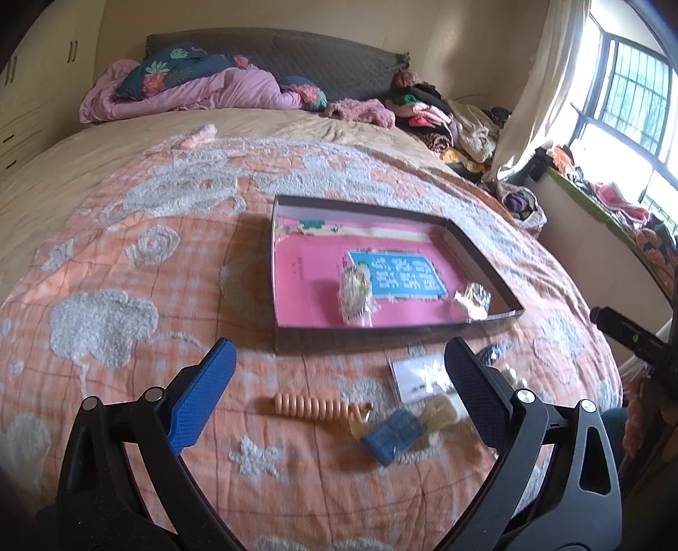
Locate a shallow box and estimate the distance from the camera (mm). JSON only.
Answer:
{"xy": [293, 336], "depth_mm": 196}

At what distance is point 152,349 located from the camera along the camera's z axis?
0.175m

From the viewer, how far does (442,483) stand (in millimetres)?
149

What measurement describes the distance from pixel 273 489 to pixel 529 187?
223.1 cm

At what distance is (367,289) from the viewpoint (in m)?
0.263

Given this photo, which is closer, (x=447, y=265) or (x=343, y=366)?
(x=343, y=366)

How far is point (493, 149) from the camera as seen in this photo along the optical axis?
1434 mm

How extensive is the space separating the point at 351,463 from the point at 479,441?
129 mm

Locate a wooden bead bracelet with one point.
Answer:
(312,405)

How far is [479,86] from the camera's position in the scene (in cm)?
170.5

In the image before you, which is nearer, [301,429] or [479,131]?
[301,429]

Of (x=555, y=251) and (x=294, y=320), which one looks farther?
(x=555, y=251)

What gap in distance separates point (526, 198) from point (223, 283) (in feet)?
5.879

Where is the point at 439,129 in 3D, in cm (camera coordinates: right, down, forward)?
(66.8, -92.6, 145.3)

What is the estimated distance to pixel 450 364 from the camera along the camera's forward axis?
10.1cm

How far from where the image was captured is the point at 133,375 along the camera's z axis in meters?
0.154

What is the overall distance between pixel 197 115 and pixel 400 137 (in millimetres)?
1003

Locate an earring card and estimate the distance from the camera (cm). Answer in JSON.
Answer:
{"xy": [418, 375], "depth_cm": 21.7}

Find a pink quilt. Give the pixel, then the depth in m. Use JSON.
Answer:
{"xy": [199, 91], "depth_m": 0.986}

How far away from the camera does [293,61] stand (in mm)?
1444

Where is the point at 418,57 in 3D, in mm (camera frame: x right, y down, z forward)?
(703, -1856, 1634)
